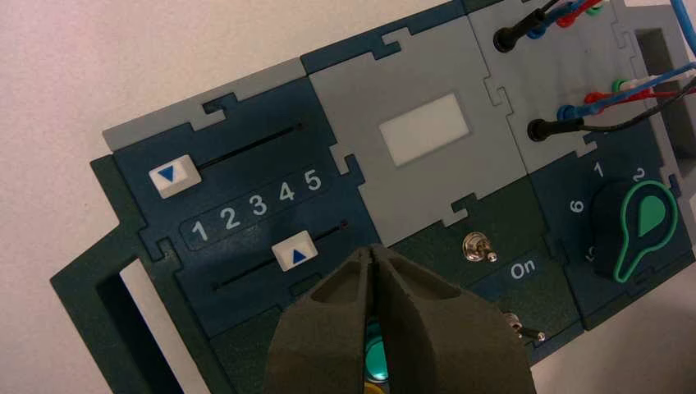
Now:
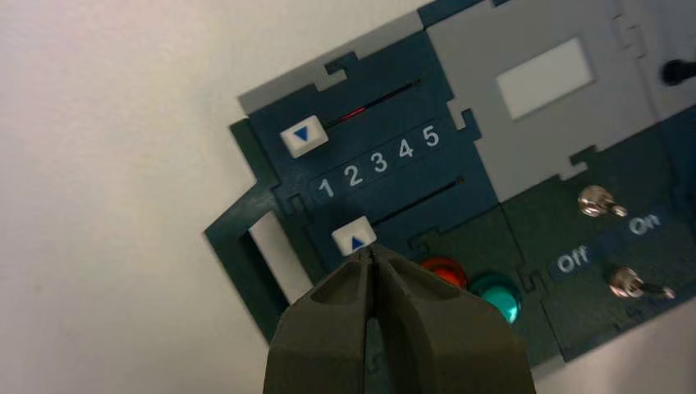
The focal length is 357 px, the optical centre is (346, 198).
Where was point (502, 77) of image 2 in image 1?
[385, 125]
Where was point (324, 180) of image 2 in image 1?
[197, 223]
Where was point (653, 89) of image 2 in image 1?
[521, 143]
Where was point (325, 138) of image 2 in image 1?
[197, 178]
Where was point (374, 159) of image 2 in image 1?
[253, 202]
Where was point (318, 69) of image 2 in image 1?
[194, 108]
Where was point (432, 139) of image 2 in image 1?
[313, 183]
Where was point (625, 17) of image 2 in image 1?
[494, 79]
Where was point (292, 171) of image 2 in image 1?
[161, 213]
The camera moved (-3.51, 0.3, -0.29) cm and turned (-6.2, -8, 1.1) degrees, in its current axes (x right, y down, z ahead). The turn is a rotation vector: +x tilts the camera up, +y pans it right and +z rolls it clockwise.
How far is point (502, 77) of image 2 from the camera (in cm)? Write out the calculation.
Same point in image 1: (385, 125)
Lens distortion: small
With the camera's turn undone = (385, 125) rotated by (6.2, 8, -1.1) degrees = (437, 80)
Disparity in x = 437 - 502 = -65 px
Pixels from centre = 437 - 346 = 91 px
Depth = (focal length * move right - pixels from centre * move ahead) / disparity = (357 * (-3.51) - 91 * (-0.29)) / (-65) = (-1253.07 - (-26.39)) / (-65) = -1226.68 / (-65) = 18.9 cm
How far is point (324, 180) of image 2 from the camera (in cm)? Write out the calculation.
Same point in image 1: (197, 223)
Lens distortion: small
With the camera's turn undone = (197, 223) rotated by (6.2, 8, -1.1) degrees = (253, 186)
Disparity in x = 253 - 324 = -71 px
Pixels from centre = 253 - 346 = -93 px
Depth = (focal length * move right - pixels from centre * move ahead) / disparity = (357 * (-3.51) - (-93) * (-0.29)) / (-71) = (-1253.07 - 26.97) / (-71) = -1280.04 / (-71) = 18.0 cm
